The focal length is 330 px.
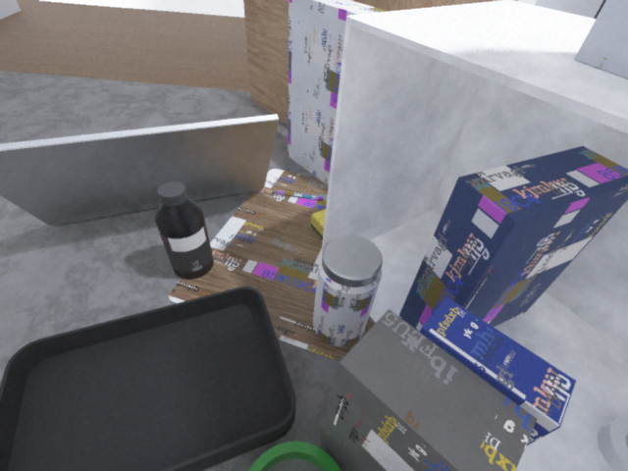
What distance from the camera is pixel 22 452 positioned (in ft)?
0.994

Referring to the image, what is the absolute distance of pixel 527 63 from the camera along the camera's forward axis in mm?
210

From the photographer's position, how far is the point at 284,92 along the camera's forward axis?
747mm

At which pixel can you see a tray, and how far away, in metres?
(149,391), 0.347 metres

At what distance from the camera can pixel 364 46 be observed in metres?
0.295

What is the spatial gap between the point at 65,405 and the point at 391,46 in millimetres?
471

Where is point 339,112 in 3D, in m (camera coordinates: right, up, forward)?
(0.024, 0.120, 0.326)

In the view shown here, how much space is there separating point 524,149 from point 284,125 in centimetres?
52.3

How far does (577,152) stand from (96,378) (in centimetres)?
53.5

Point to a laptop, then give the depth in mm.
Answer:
(135, 168), 422 mm

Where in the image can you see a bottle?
(183, 232)

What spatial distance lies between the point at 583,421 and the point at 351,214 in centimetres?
33.4

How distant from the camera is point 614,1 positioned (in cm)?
19.4

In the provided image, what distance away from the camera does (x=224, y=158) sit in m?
0.461

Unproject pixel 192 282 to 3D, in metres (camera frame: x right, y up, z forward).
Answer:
(-0.164, -0.063, 0.452)

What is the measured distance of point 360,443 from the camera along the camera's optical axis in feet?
0.828

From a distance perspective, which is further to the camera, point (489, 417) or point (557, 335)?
point (557, 335)

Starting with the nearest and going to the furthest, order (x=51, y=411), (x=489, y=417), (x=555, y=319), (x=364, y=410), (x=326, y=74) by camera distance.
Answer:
(x=489, y=417), (x=364, y=410), (x=51, y=411), (x=555, y=319), (x=326, y=74)

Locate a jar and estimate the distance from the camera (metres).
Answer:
(345, 288), 0.319 metres

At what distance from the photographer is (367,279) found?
0.311 meters

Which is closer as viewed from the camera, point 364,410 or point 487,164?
point 364,410
